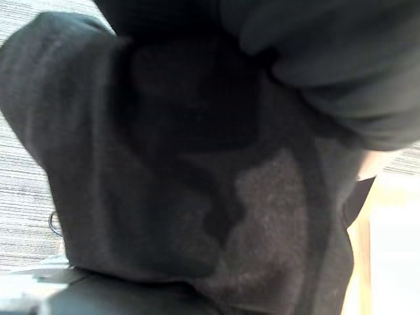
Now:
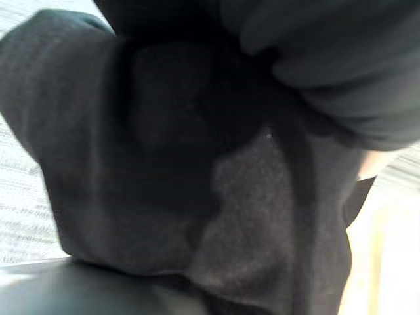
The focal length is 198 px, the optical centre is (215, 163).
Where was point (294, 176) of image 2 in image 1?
moved
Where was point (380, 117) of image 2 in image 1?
on the gripper
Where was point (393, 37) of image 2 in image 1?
on the gripper
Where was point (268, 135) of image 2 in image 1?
moved
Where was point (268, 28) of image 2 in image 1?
on the gripper
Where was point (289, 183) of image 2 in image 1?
moved
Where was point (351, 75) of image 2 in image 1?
on the gripper
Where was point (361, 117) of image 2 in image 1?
on the gripper
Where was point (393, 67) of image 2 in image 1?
on the gripper
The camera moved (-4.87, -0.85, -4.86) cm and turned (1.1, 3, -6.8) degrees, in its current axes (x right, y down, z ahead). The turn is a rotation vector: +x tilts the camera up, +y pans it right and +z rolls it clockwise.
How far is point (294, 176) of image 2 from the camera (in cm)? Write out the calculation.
Match in image 1: it moved, so can't triangulate
Estimated depth ≈ 6.7 cm
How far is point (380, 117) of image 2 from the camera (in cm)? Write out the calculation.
Match in image 1: it moves with the camera, so can't triangulate
Estimated depth ≈ 6.2 cm
